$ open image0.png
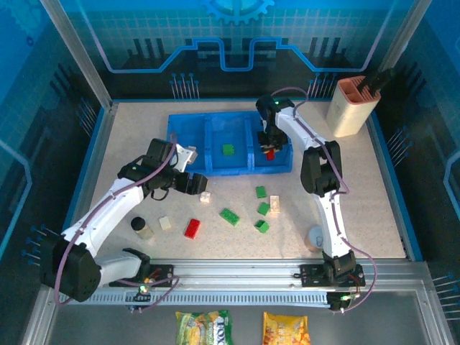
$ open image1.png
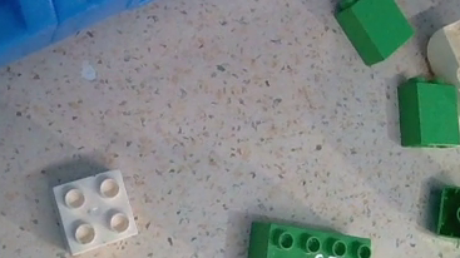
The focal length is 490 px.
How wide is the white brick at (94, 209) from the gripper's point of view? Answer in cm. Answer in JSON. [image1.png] {"result_cm": 3.1}
